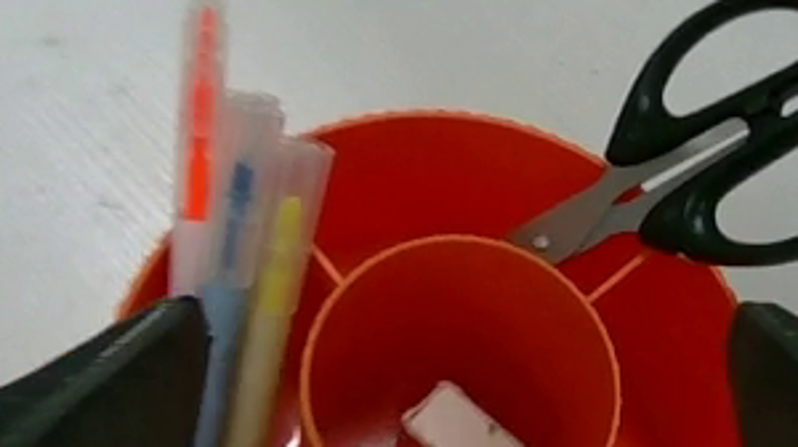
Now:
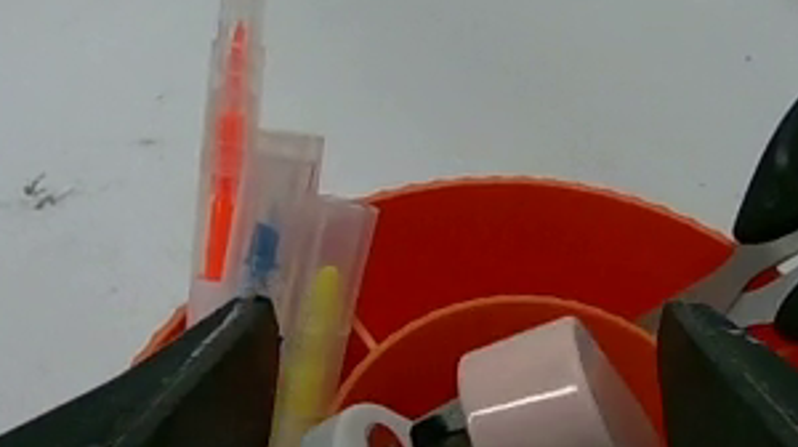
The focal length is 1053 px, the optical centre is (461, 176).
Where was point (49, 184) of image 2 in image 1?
out of view
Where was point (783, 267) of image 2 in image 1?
[645, 186]
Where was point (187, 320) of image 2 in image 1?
[165, 256]
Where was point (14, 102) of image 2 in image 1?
out of view
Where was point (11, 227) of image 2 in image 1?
out of view
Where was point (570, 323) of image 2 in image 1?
moved
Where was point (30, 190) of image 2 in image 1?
out of view
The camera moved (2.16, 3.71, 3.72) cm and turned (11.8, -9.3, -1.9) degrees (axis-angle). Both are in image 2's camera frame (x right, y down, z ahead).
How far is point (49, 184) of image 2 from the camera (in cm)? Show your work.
In image 1: out of view, so can't triangulate
Depth ≈ 32.6 cm
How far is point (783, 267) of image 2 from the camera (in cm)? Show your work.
In image 1: (645, 186)
Lens distortion: small
Corrected for the turn = (645, 186) rotated by (-11.8, 9.3, 1.9) degrees = (831, 422)
Parallax in y = 422 - 267 = 155 px
Pixels from centre = 422 - 176 = 246 px
Depth = (focal length × move down - pixels from centre × move ahead) / parallax = (1053 × 3.71 - 246 × 3.72) / 155 = (3906.63 - 915.12) / 155 = 2991.51 / 155 = 19.3 cm
